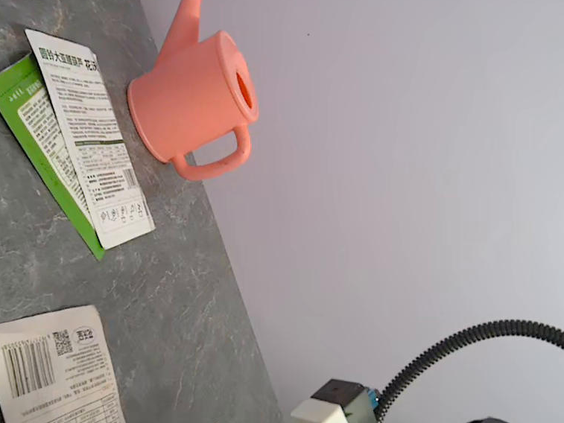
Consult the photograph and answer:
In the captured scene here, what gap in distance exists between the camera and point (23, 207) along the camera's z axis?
335 mm

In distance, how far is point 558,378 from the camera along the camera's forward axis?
27.37 inches

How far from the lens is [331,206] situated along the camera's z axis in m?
0.729

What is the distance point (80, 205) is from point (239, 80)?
0.810 ft

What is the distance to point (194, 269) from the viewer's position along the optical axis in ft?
1.876

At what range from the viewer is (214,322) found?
581mm

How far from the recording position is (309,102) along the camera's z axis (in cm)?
72.6

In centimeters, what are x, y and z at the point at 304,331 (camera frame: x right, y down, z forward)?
(3.0, 17.0, 74.8)

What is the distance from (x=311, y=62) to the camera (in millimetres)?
722

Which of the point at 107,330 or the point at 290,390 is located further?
the point at 290,390

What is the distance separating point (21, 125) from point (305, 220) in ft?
1.464

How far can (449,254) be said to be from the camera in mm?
708

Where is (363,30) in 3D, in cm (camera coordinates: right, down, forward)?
(9.9, -21.4, 70.9)

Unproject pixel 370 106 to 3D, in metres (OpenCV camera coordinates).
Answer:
(0.111, -0.125, 0.714)

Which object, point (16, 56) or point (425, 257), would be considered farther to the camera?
point (425, 257)

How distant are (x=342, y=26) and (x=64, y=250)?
0.491m

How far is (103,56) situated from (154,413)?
1.150ft

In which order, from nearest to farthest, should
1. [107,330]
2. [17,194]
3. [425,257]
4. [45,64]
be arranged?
[17,194] < [107,330] < [45,64] < [425,257]

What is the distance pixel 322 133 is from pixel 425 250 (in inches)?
8.01

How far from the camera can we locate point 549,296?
27.24 inches

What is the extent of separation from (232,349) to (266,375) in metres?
0.109

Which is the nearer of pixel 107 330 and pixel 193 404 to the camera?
pixel 107 330

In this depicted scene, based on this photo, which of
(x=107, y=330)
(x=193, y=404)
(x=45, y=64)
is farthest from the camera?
(x=193, y=404)
